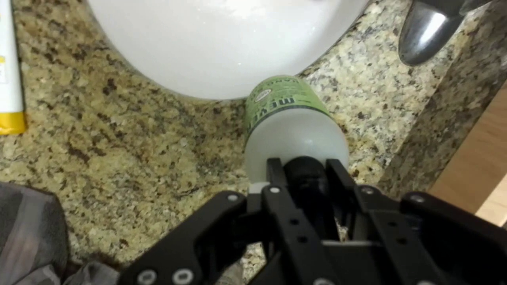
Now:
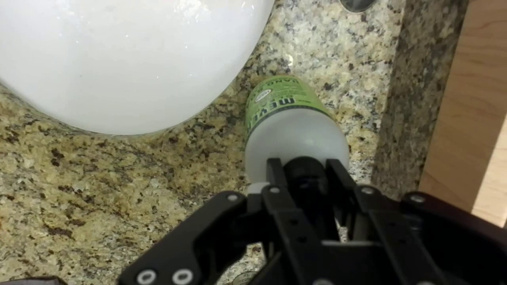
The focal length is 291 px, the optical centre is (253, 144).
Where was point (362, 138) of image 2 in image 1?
[370, 169]
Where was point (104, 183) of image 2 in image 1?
[140, 125]
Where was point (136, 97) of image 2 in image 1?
[202, 64]
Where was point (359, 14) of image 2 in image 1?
[408, 68]
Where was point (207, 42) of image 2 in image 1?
[280, 42]
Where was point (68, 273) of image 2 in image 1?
[67, 195]
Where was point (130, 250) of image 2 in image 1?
[133, 194]
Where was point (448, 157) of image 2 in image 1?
[446, 199]
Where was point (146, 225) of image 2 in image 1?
[158, 177]
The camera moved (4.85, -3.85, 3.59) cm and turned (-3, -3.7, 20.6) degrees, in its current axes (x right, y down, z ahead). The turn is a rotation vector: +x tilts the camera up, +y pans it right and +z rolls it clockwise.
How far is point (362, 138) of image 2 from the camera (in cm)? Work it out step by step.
Same point in image 1: (370, 169)
Lens distortion: small
With the camera's turn undone = (370, 169) rotated by (3, 3.7, -20.6) degrees = (391, 107)
Shift in y = 107 - 138 = -31 px
Pixels from centre = 107 - 144 = -37 px
Depth = (focal length * move down - pixels from centre * move ahead) / shift = (291 * (-3.85) - (-37) * 3.59) / (-31) = (-1120.35 - (-132.83)) / (-31) = -987.52 / (-31) = 31.9 cm
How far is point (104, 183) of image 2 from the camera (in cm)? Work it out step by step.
Same point in image 1: (140, 125)
Lens distortion: small
With the camera's turn undone = (140, 125) rotated by (3, 3.7, -20.6) degrees = (158, 147)
Shift in x = 158 - 104 = 54 px
Pixels from centre = 158 - 253 = -95 px
Depth = (focal length * move right - pixels from centre * move ahead) / shift = (291 * 4.85 - (-95) * 3.59) / 54 = (1411.35 - (-341.05)) / 54 = 1752.4 / 54 = 32.5 cm
